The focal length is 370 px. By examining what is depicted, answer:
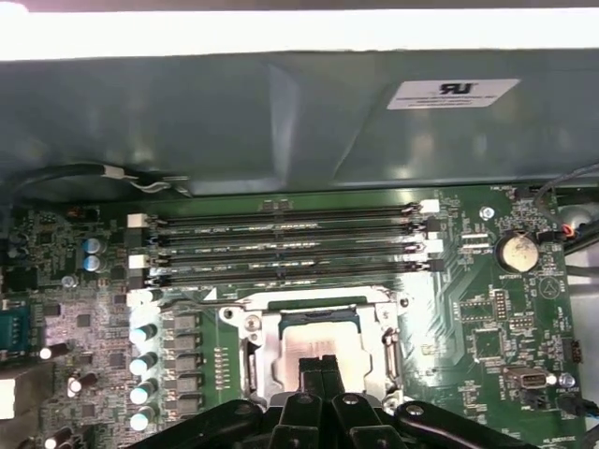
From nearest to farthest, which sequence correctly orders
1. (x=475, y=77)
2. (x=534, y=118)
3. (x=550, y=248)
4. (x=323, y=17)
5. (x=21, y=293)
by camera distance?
(x=323, y=17), (x=475, y=77), (x=534, y=118), (x=21, y=293), (x=550, y=248)

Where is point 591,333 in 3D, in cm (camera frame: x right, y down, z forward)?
(17.7, 6.3, 22.1)

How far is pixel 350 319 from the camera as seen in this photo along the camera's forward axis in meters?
0.192

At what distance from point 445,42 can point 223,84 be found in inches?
2.17

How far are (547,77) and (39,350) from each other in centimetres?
23.8

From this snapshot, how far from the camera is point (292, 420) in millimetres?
97

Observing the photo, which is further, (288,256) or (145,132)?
(288,256)

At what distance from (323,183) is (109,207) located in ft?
0.377

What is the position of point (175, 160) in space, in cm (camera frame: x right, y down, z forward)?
(-5.0, -2.8, 15.2)

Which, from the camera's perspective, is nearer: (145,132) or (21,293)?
(145,132)

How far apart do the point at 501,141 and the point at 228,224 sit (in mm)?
132

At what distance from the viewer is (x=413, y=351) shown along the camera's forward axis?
0.199 metres

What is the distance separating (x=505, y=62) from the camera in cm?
8.3

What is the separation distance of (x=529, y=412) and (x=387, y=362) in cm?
8.5

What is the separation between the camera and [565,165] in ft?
0.602

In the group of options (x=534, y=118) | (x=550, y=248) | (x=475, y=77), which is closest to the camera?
(x=475, y=77)

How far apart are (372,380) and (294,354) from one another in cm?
4.3

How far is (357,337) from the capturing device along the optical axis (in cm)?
19.0

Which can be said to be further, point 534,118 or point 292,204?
point 292,204

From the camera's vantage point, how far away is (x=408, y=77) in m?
0.088

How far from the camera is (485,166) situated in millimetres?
179

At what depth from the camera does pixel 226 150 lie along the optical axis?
14.2 centimetres

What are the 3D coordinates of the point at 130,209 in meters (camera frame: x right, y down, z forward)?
(-0.090, -0.010, 0.199)
